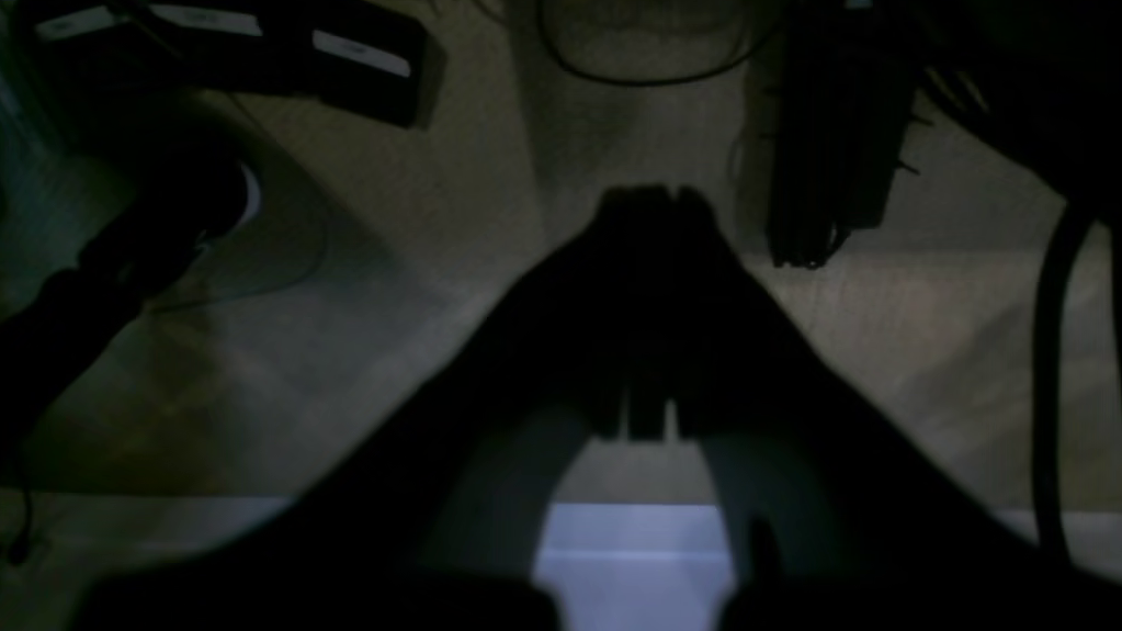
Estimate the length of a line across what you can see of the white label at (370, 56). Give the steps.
Actual span ≈ 9.5 cm
Edges: (313, 38), (410, 69)
Apparent span = √((410 − 313)² + (69 − 38)²) = 102 px
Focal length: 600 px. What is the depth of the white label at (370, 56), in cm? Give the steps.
Distance from the camera = focal length × actual span / apparent span = 600 × 9.5 / 102 = 55.9 cm
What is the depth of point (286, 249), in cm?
80.9
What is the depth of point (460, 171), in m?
0.71
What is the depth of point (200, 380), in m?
1.00
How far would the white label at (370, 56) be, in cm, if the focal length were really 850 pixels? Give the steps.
Distance from the camera = focal length × actual span / apparent span = 850 × 9.5 / 102 = 79.2 cm
